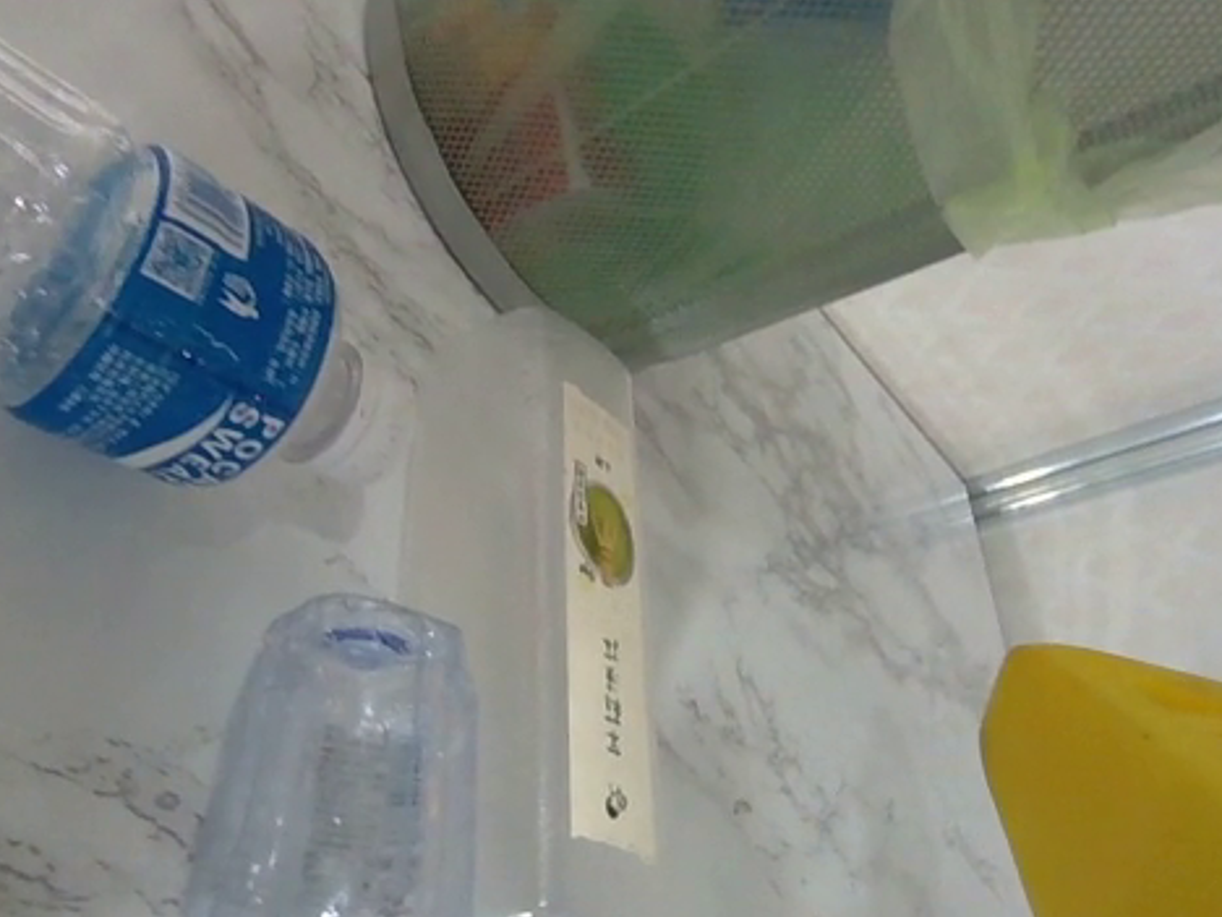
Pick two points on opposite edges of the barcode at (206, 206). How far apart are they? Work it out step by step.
True size ≈ 1.7 cm
Opposite edges: (174, 185), (248, 233)
Size in pixels = sqrt((248 - 174)^2 + (233 - 185)^2) = 88 px
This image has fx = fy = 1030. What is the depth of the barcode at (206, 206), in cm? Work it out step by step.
Depth = focal length * true size / size in pixels = 1030 * 1.7 / 88 = 19.9 cm
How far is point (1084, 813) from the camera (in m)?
0.08
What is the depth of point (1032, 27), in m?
0.26
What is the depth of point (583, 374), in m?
0.31
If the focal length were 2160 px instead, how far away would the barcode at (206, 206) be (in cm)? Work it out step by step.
Depth = focal length * true size / size in pixels = 2160 * 1.7 / 88 = 41.7 cm
